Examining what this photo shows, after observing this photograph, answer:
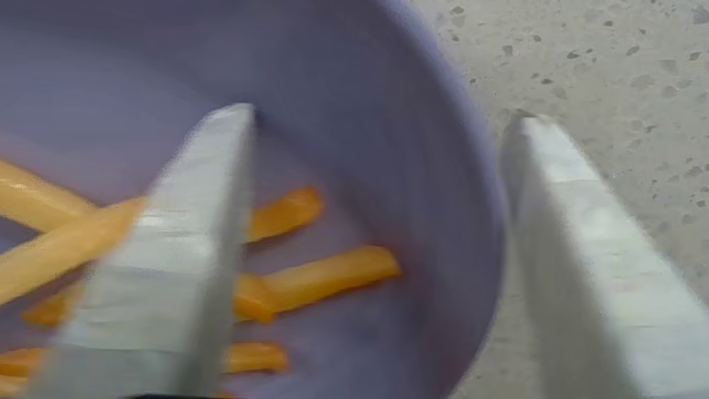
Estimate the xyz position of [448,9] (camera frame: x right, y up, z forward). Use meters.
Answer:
(0.019, 0.038, 0.117)

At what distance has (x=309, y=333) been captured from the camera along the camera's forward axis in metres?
0.15

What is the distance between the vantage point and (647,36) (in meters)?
0.12

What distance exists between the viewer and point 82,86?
118mm

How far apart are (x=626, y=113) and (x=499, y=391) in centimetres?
10.9

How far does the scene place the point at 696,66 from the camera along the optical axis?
130 millimetres

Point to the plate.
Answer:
[375, 54]

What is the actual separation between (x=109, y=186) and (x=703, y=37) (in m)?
0.13

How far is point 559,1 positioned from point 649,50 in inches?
0.97

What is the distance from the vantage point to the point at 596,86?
0.430ft

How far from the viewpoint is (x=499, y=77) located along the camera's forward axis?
12.8cm

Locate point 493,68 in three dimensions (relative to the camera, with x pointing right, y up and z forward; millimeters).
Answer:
(30, 28, 127)

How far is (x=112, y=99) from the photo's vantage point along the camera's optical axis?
0.392 ft

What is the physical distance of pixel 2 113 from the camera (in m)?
0.12
